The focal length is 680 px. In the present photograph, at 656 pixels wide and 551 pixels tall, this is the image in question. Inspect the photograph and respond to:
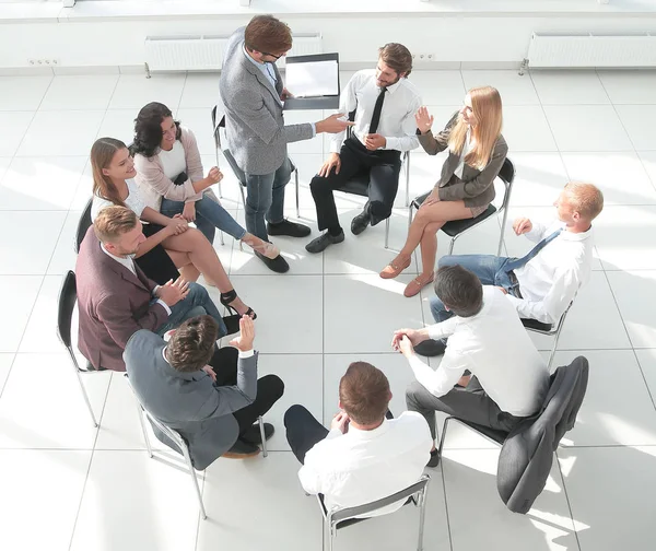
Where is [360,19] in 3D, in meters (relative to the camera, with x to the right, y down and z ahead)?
(0.25, -1.97, 5.25)

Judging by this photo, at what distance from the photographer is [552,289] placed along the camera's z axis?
9.70 feet

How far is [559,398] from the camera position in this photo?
2.46 meters

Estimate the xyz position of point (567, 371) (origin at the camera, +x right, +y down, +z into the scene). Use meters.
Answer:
(0.89, 0.35, 2.52)

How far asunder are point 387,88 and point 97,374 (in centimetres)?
214

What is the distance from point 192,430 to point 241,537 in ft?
1.94

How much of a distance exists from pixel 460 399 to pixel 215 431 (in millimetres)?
993

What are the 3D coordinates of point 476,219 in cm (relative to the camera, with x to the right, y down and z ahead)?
(78, -30, 362)

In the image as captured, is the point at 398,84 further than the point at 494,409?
Yes

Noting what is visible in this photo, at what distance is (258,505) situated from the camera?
9.71 ft

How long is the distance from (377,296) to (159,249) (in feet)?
4.04

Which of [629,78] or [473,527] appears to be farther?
[629,78]

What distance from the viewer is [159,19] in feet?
17.3

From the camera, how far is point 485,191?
11.6ft

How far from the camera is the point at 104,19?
5227mm

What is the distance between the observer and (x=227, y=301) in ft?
11.9

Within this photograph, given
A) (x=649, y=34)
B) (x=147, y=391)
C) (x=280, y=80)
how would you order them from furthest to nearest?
1. (x=649, y=34)
2. (x=280, y=80)
3. (x=147, y=391)

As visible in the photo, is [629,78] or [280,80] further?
[629,78]

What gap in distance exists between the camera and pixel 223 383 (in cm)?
291

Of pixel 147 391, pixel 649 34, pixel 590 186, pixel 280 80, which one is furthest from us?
pixel 649 34

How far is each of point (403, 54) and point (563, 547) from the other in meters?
2.43

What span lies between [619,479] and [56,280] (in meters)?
3.12

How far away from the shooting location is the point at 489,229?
4242 millimetres
